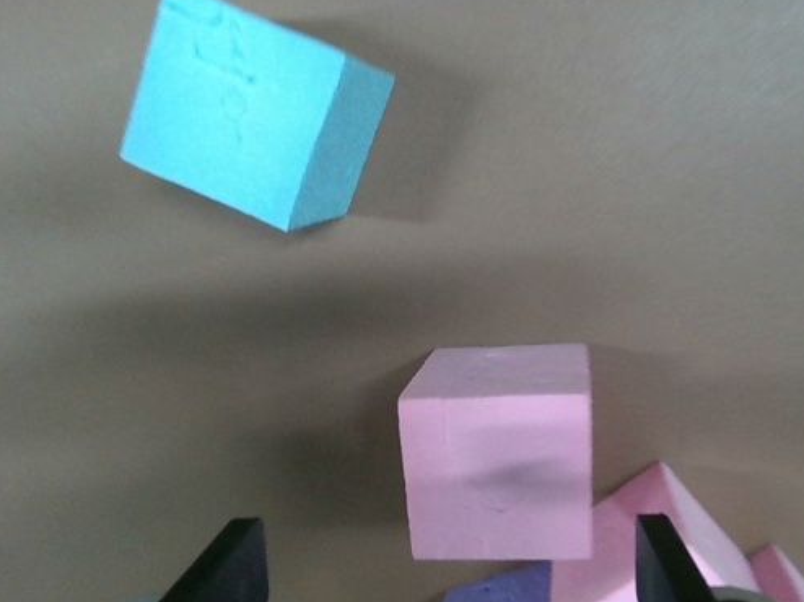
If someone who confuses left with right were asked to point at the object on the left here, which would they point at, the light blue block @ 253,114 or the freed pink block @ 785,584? the freed pink block
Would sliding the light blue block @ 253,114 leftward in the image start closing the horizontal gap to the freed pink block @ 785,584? no
